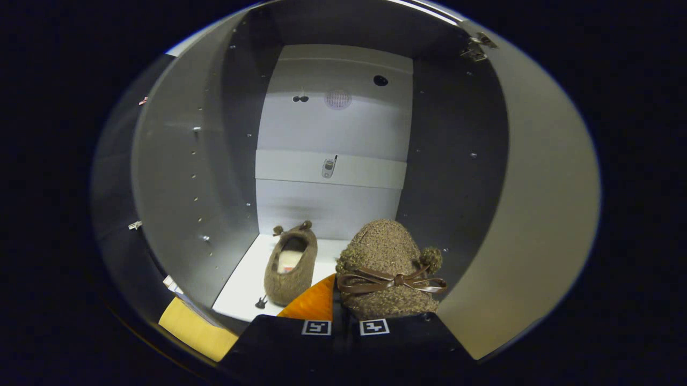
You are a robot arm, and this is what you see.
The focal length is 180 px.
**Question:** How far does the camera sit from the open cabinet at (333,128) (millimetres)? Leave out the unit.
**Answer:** 356

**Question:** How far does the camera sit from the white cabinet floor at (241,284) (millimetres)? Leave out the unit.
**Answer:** 219

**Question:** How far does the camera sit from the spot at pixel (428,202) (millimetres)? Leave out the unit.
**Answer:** 292

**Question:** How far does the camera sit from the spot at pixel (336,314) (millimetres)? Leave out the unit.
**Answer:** 77

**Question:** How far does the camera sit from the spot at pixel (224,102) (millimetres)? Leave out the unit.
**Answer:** 172

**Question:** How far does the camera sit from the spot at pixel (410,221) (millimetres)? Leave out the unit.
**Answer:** 350

